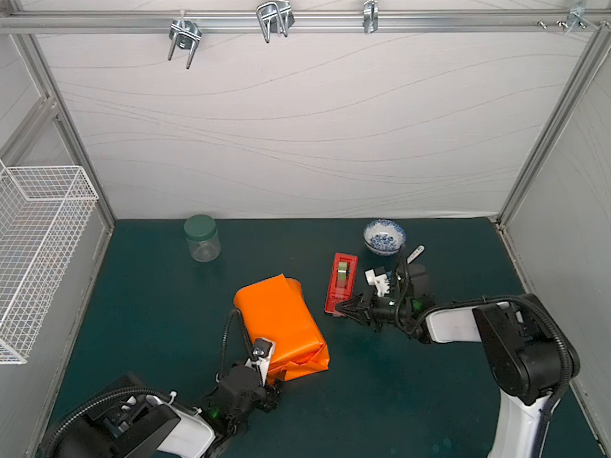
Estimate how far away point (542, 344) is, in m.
0.56
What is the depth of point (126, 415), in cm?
51.8
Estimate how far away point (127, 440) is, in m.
0.46
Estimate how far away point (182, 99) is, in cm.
98.5
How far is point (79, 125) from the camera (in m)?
1.03
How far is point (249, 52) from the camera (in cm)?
89.7
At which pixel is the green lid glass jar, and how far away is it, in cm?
(201, 230), 107.7 cm
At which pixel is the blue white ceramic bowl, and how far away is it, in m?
(382, 237), 1.183 m
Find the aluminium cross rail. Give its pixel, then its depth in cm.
(2, 20), 78.7 cm
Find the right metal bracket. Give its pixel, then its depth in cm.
(576, 16), 78.6 cm
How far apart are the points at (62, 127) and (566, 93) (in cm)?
119.7
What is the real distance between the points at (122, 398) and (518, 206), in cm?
116.6
